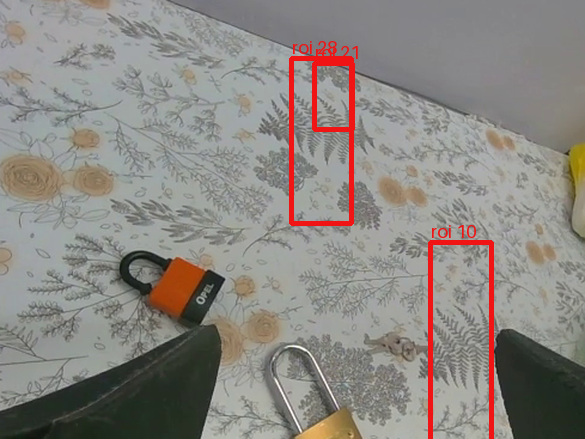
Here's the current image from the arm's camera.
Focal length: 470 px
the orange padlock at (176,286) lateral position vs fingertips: left: 14 cm
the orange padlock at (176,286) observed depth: 35 cm
